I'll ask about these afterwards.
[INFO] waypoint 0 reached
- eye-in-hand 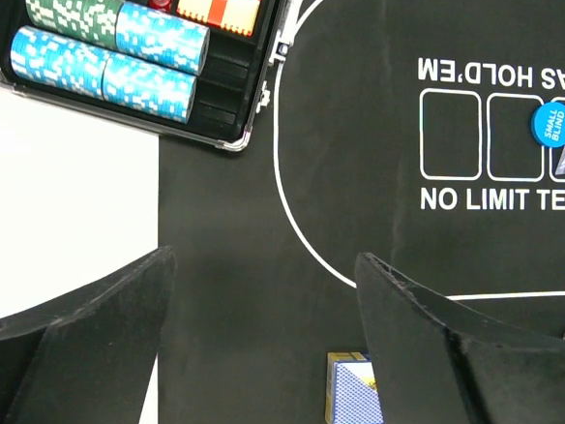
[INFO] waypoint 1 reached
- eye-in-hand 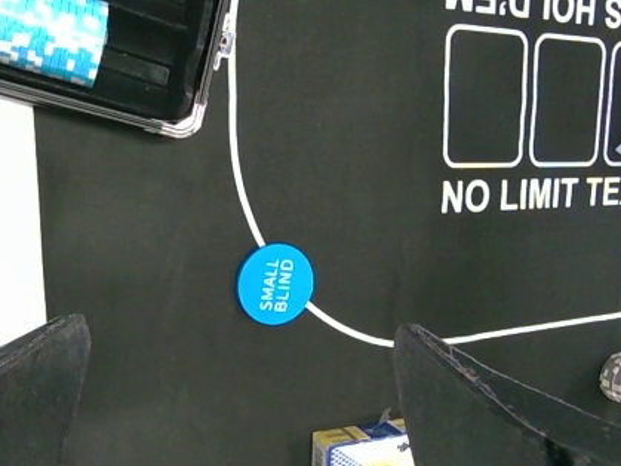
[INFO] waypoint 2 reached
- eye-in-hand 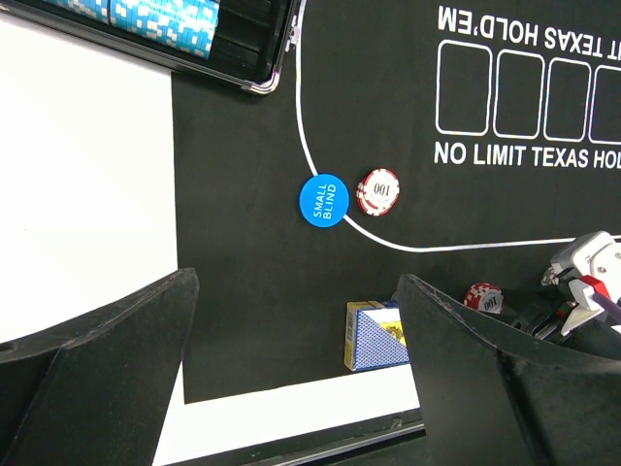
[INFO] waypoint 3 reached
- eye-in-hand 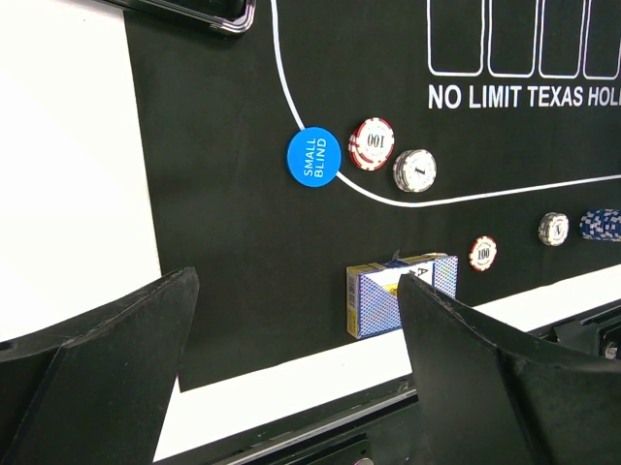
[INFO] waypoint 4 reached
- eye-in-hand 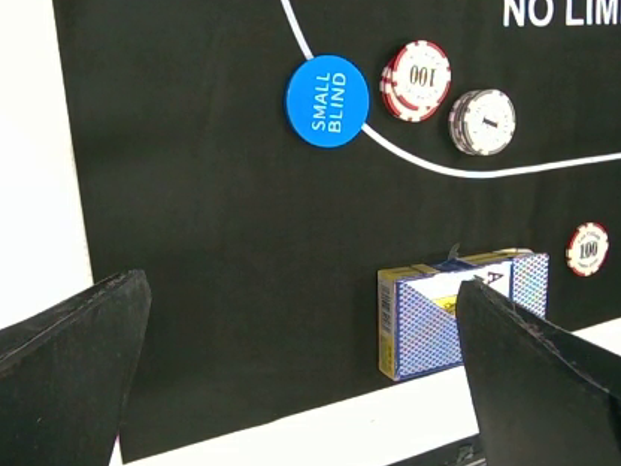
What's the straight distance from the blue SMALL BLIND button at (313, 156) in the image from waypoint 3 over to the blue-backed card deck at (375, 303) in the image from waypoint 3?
146 mm

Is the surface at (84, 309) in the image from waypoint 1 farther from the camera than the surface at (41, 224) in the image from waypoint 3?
yes

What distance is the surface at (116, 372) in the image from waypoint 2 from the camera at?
90 mm

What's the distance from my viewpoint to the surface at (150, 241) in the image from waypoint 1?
322 mm

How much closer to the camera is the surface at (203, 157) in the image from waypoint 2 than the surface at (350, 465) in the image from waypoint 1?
51 mm

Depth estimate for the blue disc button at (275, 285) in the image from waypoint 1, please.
356 mm

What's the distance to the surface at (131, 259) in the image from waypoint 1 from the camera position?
318 mm

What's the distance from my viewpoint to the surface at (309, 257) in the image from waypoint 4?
342 mm

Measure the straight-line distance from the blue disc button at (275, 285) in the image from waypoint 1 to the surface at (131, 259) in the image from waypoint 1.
88 mm

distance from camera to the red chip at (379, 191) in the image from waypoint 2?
374 mm

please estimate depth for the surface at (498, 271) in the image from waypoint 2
456 mm

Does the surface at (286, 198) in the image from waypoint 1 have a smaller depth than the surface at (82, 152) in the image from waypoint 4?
no

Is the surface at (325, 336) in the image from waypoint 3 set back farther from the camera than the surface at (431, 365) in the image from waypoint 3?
yes

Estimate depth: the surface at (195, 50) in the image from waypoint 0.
305 mm

